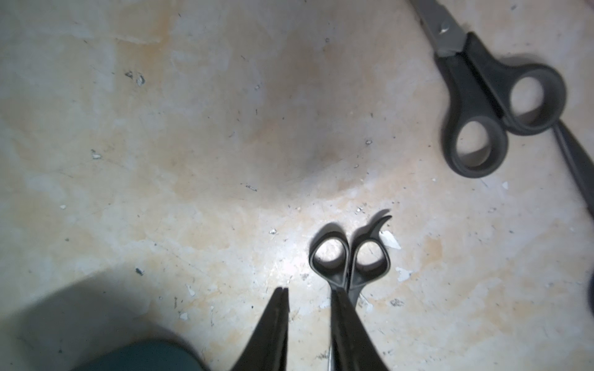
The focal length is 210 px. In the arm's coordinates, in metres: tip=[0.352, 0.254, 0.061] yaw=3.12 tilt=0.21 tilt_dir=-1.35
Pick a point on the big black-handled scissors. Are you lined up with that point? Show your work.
Big black-handled scissors: at (345, 275)
Going straight down, the gripper lands at: (306, 242)
Offset right in the picture ~ 0.027 m
Offset up in the picture ~ -0.021 m
Picture right, in the arm's axes = (cos(yaw), sin(yaw)) = (cos(3.12), sin(3.12)) = (-1.000, 0.022)
Picture up, in the arm's axes = (-sin(yaw), cos(yaw)) = (-0.022, -1.000)
Move = offset right * picture right + offset up * picture up = 0.027 * (-1.000, 0.022) + (-0.021) * (-0.022, -1.000) = (-0.027, 0.022) m
Goal = tip + move = (0.352, 0.254) + (-0.027, 0.022) = (0.325, 0.276) m
Distance to move = sqrt((-0.027)**2 + 0.022**2) = 0.035 m
Lined up (within 0.02 m)? 0.035 >= 0.02, so no
